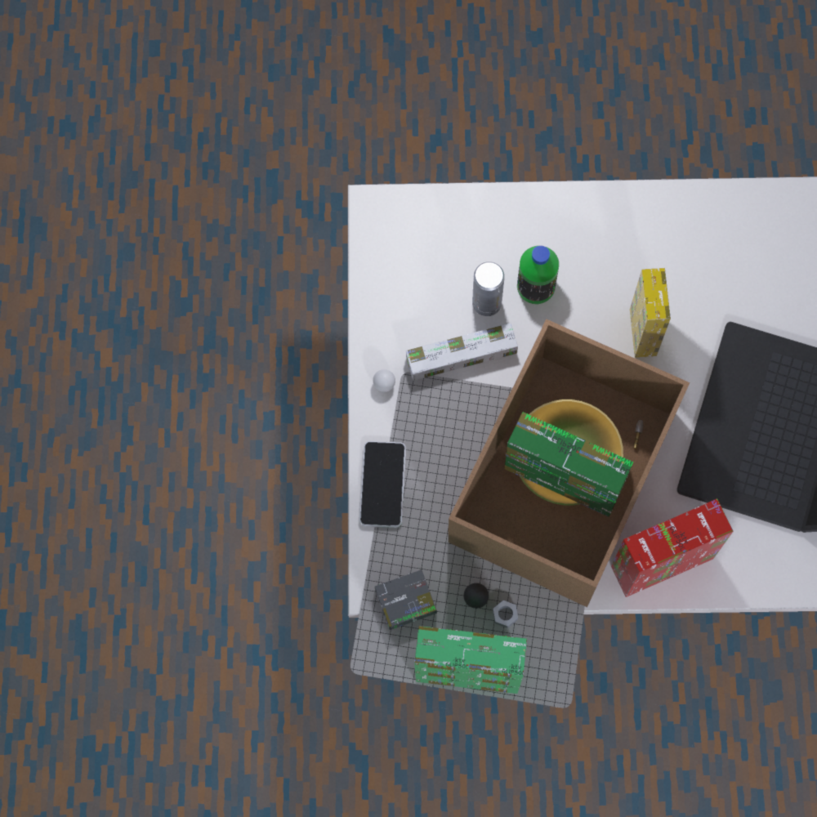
What's the z-distance of the box at pixel 649,312 from the camera? -> 2.80 m
depth from camera for the can at pixel 488,288 -> 2.88 m
I wonder if the surface at 765,486 is further away from the camera than the surface at 251,638. -> no
